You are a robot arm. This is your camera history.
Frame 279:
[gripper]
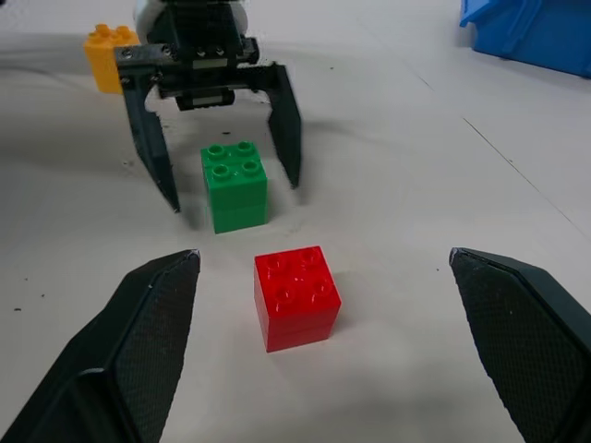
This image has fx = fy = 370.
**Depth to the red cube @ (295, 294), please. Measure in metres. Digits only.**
0.141

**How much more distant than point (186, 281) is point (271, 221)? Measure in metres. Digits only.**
0.121

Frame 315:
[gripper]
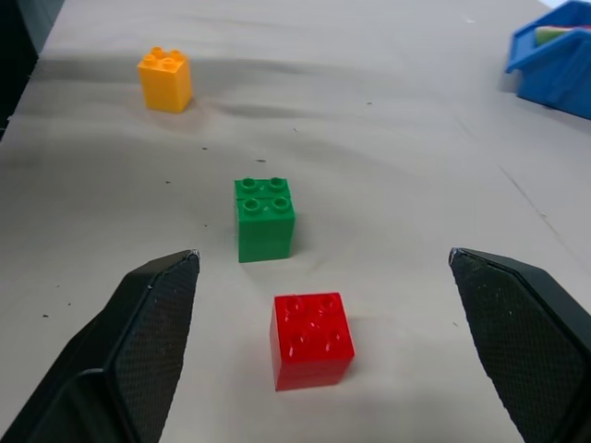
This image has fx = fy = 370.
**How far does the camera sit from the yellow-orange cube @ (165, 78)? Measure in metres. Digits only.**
0.268

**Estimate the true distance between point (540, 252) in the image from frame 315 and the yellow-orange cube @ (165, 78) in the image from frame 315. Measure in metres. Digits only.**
0.287

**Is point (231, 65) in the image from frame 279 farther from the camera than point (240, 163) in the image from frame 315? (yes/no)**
No.

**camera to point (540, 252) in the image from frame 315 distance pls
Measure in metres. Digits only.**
0.237

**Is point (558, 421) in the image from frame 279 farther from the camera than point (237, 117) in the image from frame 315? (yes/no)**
No.

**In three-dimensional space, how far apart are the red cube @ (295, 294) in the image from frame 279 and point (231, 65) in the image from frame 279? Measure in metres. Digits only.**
0.139

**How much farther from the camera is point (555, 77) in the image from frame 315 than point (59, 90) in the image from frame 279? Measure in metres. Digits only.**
0.080

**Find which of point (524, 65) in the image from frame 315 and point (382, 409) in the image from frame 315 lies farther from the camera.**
point (524, 65) in the image from frame 315

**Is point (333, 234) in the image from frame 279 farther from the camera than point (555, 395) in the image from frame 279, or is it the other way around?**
point (333, 234) in the image from frame 279

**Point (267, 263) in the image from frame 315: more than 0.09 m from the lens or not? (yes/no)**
Yes.

